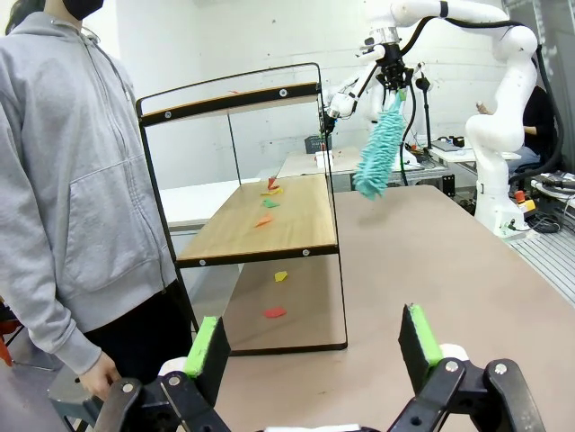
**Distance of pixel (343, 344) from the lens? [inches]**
roughly 16.6 in

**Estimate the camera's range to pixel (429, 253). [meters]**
roughly 0.642 m

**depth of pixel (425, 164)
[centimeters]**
roughly 204.1 cm

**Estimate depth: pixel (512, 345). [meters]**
roughly 0.351 m

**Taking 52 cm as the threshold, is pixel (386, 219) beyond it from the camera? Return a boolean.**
true

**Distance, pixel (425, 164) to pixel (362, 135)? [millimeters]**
roughly 1451 mm

